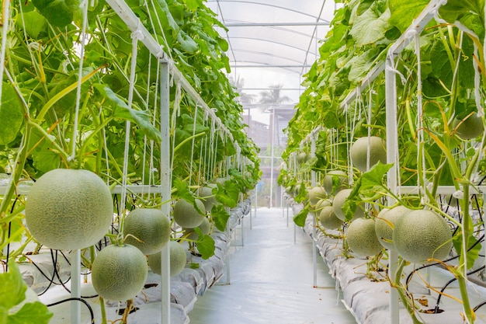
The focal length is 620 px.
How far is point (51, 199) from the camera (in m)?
1.083
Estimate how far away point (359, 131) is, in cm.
181.2
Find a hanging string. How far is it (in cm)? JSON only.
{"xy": [128, 123], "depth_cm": 129.5}
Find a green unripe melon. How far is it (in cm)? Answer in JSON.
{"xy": [69, 209], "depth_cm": 108.5}
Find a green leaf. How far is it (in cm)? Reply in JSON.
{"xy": [130, 113], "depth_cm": 113.5}
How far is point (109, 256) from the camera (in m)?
1.230
